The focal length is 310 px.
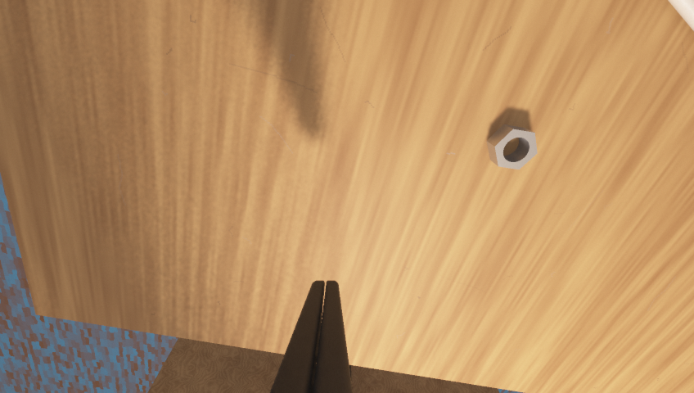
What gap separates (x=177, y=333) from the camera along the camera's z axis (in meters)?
0.22

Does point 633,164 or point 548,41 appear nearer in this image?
point 548,41

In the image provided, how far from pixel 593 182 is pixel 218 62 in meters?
0.21

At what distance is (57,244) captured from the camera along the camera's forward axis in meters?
0.19

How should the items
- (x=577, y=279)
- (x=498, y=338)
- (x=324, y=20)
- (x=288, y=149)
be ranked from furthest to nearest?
(x=498, y=338), (x=577, y=279), (x=288, y=149), (x=324, y=20)

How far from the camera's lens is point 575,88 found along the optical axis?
0.495 ft

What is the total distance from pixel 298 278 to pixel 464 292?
0.361 feet

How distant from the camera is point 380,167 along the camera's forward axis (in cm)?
16.8

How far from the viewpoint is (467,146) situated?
0.536 ft

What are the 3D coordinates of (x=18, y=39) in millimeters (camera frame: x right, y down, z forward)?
(-147, -70, 140)

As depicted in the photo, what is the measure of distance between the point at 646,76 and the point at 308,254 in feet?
0.64

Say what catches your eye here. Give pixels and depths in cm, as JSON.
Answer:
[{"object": "nut", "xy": [520, 153], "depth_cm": 16.0}]

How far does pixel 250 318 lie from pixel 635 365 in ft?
0.96

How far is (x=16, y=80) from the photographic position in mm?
147

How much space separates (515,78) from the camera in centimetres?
14.9

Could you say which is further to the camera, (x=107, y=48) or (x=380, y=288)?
(x=380, y=288)

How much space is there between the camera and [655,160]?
168 millimetres

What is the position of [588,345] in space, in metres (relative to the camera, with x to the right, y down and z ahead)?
(0.178, 0.110, 0.231)
